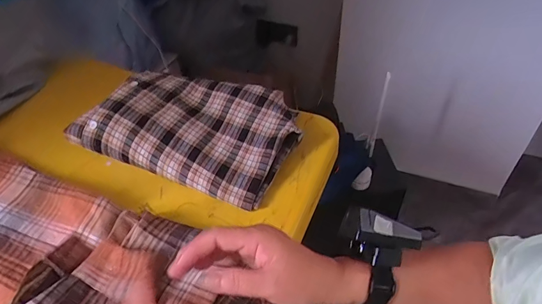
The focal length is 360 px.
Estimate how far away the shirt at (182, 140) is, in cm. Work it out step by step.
Opposite edges: (77, 118), (266, 190)
Real size ≈ 29.5 cm
Size in pixels = √((266 - 77)² + (190 - 118)²) = 202 px
Distance from the camera = focal length · real size / size in pixels = 360 · 29.5 / 202 = 52.6 cm
